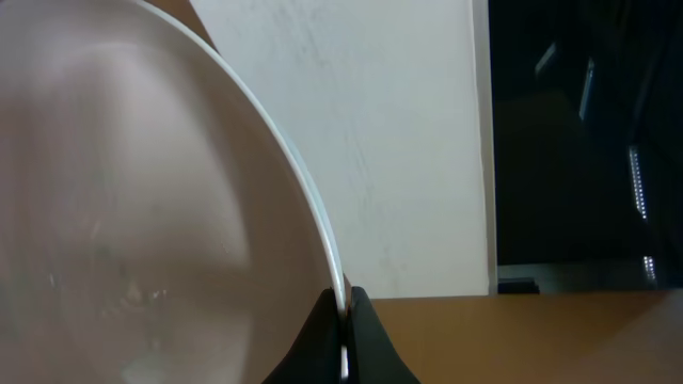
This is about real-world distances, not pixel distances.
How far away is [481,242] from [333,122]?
0.43m

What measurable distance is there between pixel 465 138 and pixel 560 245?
0.47 meters

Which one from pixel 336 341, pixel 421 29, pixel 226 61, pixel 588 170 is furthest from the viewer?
pixel 588 170

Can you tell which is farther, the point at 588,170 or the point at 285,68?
the point at 588,170

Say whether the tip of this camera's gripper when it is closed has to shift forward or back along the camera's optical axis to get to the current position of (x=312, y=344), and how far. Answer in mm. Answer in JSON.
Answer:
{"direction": "back", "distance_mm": 27}

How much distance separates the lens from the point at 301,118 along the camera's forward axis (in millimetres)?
569

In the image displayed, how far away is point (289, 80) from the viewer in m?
0.52

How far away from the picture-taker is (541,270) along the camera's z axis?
0.87 meters

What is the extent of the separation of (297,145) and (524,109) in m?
0.39

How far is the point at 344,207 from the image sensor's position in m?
0.71

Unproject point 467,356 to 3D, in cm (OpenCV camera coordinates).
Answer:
(29.8, 38.3, 79.1)

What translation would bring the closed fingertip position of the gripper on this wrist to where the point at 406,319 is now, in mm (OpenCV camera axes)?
(177, 303, 809)

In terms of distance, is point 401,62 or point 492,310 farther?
point 492,310

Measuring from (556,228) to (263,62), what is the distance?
71.3cm

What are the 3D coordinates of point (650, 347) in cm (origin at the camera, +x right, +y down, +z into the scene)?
(64.9, 32.6, 71.5)

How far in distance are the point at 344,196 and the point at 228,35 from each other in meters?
0.35

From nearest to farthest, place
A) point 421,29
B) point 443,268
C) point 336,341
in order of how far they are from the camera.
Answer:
point 336,341 → point 421,29 → point 443,268

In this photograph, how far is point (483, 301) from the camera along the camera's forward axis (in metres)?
0.89

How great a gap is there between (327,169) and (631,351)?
739 mm

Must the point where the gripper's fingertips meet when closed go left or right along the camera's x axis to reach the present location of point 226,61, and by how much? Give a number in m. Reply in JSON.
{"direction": "left", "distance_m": 0.166}

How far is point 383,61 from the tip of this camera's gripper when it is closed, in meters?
0.45

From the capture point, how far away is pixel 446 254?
30.96 inches

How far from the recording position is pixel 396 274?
34.26 inches

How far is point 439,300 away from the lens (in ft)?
3.03

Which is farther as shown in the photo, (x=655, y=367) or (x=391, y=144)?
(x=655, y=367)

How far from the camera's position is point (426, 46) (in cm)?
45.9

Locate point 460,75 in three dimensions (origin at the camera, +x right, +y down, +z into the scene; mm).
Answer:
(170, -161, 482)
